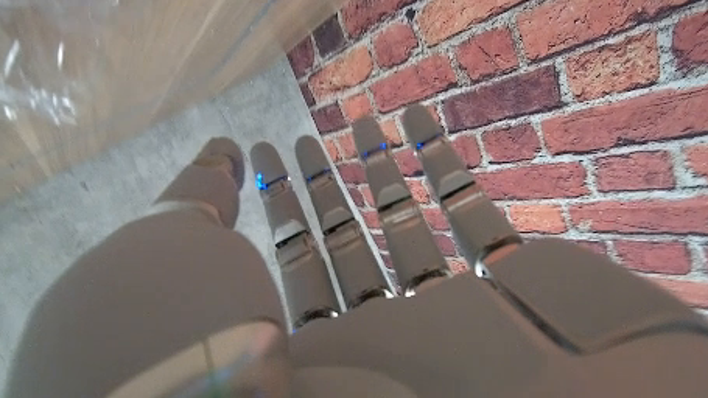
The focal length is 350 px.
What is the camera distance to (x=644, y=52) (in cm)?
42.0

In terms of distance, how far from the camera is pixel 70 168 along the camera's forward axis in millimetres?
623

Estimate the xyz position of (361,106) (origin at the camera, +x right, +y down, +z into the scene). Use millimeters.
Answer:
(14, -177, 742)

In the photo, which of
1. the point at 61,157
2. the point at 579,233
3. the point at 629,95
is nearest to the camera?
the point at 629,95

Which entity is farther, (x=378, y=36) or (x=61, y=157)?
(x=378, y=36)

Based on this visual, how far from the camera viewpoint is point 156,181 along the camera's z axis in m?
0.714

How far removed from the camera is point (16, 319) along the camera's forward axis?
1.834 ft

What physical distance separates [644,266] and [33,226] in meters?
1.010

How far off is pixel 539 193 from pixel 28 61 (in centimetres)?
63.7

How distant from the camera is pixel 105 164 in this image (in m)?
0.658

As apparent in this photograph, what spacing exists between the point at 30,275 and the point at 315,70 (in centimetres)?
65.2

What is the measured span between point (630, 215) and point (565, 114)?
16.7 centimetres

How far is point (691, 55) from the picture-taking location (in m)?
0.398

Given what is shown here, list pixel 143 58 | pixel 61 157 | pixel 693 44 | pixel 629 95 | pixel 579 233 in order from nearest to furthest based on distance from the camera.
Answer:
pixel 143 58 < pixel 693 44 < pixel 629 95 < pixel 61 157 < pixel 579 233

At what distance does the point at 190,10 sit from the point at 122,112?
251 millimetres

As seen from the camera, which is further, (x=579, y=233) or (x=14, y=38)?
(x=579, y=233)

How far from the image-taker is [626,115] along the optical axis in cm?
46.1

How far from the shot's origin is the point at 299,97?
0.861 metres

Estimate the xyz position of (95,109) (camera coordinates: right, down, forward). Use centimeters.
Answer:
(-29.0, -9.2, 37.8)

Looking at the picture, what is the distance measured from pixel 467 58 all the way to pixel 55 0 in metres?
0.505

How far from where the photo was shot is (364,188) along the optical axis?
0.883m

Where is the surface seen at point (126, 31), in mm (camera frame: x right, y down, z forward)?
(-169, -114, 255)
